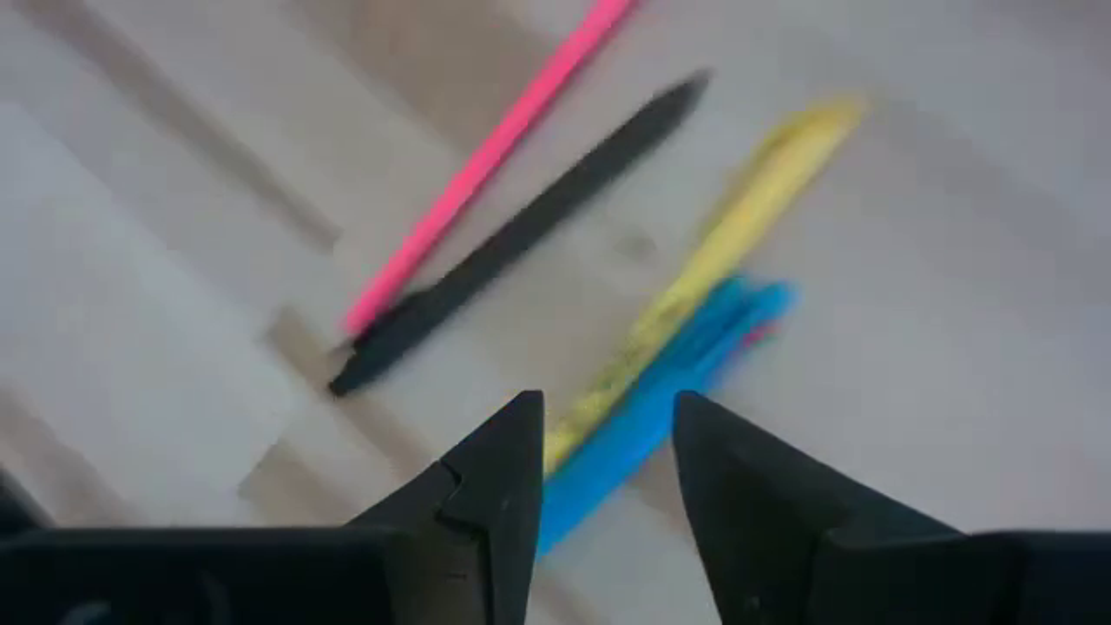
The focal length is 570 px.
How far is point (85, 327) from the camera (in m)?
0.189
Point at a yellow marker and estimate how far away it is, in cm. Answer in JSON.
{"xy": [795, 150], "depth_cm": 15.9}
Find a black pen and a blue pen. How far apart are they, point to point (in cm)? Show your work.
Black pen: at (422, 311), depth ≈ 17.0 cm
Blue pen: at (688, 365), depth ≈ 15.8 cm
Offset in the image plane ≈ 7.8 cm
Depth offset = 17.0 − 15.8 = 1.2 cm
Distance = √(offset in the image plane² + depth offset²) = √(7.8² + 1.2²) = 7.9 cm
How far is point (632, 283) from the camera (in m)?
0.166
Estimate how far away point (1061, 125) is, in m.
0.153
